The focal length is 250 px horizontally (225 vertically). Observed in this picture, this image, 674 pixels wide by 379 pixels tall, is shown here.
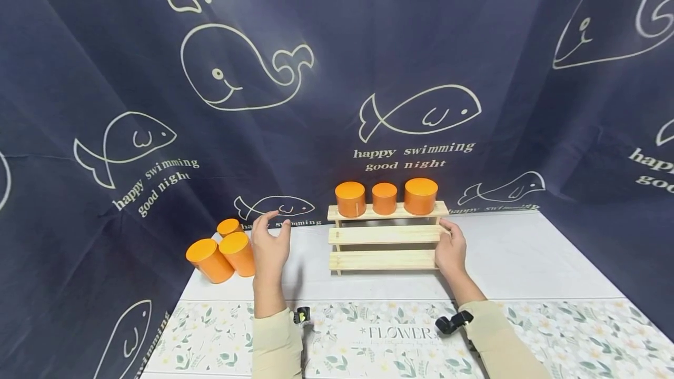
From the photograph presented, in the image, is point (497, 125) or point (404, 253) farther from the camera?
point (404, 253)

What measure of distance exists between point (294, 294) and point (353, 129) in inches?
17.75

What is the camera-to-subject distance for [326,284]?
614mm

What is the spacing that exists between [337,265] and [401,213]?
213 millimetres

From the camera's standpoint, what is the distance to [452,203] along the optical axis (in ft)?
2.299

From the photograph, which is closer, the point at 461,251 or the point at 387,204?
the point at 461,251

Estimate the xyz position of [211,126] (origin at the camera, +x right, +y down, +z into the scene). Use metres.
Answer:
(-0.252, -0.146, 0.521)

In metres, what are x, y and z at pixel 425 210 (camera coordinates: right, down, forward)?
(0.229, 0.057, 0.604)

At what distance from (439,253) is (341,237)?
231 millimetres

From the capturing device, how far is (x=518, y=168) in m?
0.599

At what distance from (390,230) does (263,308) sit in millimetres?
358

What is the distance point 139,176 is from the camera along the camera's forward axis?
549mm

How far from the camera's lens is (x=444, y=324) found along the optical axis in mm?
466

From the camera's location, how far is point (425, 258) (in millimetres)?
600

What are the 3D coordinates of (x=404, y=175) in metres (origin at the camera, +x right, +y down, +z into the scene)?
(0.181, -0.037, 0.608)

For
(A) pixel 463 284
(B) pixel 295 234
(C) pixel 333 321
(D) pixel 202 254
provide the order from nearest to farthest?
(A) pixel 463 284, (C) pixel 333 321, (D) pixel 202 254, (B) pixel 295 234

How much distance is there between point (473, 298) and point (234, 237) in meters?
0.543

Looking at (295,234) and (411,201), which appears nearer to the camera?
(411,201)

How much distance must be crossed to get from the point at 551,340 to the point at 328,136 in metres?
0.606

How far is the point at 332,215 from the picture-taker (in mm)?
645

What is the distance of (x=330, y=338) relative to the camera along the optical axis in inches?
20.17

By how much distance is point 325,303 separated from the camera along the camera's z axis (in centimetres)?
57.4

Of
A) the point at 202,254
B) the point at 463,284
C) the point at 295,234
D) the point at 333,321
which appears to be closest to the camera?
the point at 463,284
